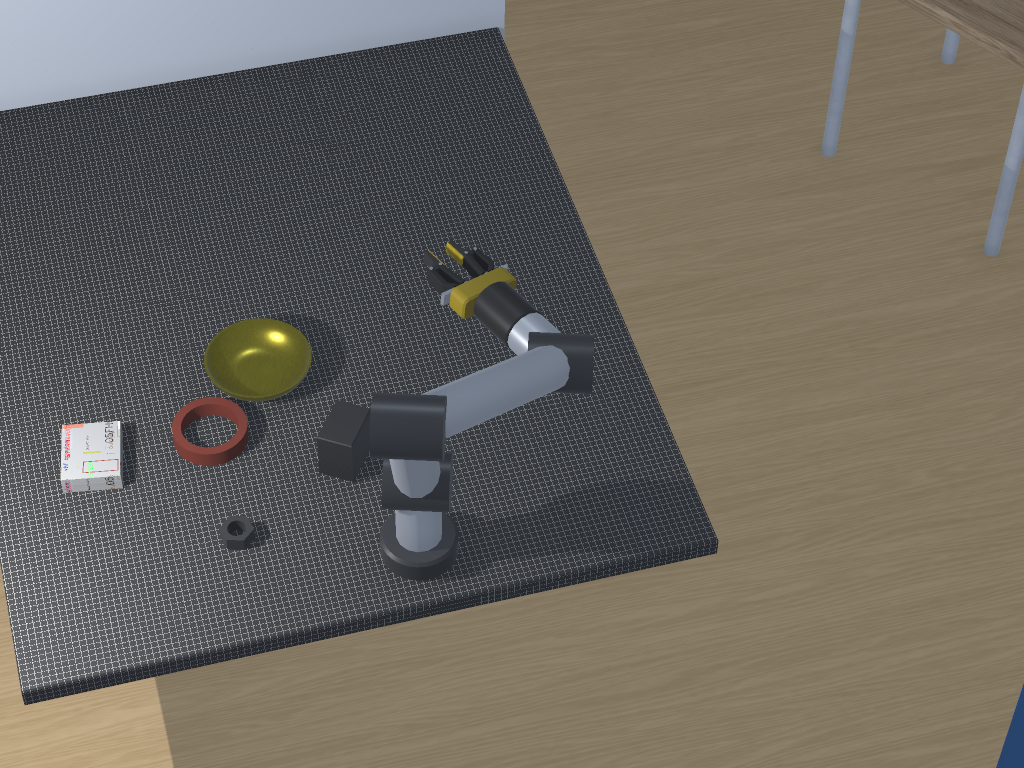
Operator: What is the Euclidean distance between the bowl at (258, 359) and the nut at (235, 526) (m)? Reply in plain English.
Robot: About 0.29 m.
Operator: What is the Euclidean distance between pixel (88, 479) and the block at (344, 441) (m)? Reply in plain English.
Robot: About 0.34 m.
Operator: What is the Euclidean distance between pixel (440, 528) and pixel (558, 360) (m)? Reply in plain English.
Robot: About 0.26 m.
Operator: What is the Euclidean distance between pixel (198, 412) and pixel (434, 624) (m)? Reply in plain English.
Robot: About 0.71 m.
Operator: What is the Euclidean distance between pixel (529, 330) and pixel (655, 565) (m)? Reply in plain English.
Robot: About 0.35 m.
